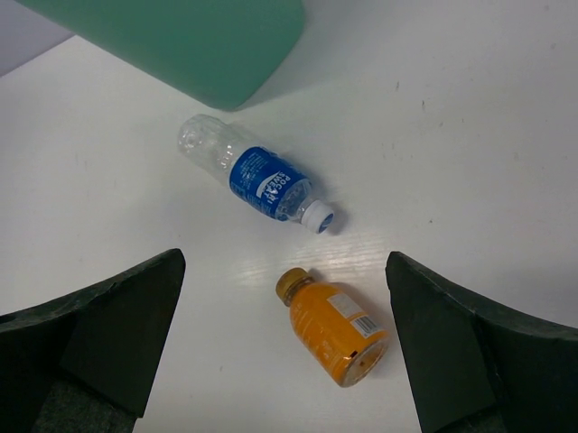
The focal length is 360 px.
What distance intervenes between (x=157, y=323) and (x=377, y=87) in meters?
0.347

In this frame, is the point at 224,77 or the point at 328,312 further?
the point at 224,77

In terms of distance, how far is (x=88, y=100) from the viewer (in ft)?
1.991

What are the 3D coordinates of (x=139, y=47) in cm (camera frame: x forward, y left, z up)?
(31.5, 14.1, 15.0)

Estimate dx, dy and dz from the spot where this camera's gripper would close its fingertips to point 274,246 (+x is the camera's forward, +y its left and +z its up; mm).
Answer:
(265, 21, -19)

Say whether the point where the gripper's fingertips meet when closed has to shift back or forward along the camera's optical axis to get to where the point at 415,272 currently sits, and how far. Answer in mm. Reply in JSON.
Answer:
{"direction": "back", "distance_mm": 36}

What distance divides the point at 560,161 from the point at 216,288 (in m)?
0.383

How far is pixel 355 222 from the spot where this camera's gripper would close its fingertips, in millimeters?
238

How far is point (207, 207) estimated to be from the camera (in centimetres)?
46.3

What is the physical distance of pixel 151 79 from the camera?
21.45 inches

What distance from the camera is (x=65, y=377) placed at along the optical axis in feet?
0.255

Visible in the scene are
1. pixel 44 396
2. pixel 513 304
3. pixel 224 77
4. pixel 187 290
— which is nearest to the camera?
pixel 44 396

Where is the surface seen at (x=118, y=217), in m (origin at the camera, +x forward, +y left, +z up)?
(0.533, 0.270, -0.006)

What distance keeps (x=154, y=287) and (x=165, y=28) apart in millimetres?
275

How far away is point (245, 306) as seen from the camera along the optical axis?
42.0cm

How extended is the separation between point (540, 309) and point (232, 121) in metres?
0.394

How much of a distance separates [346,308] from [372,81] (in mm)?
247

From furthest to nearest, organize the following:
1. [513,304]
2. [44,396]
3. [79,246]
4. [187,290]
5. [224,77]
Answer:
[79,246] → [187,290] → [224,77] → [513,304] → [44,396]

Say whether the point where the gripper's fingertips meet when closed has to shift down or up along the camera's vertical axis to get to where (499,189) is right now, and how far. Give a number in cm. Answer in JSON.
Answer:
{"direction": "up", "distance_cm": 4.1}

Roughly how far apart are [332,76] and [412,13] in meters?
0.106

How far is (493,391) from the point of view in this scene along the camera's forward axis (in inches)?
2.58

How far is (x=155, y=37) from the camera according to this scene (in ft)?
1.027

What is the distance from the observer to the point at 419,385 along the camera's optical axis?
0.354 feet

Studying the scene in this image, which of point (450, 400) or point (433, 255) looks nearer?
point (450, 400)

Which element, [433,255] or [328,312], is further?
[433,255]

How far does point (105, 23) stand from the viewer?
0.281 metres

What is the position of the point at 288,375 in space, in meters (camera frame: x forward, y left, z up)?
(0.385, 0.009, -0.177)
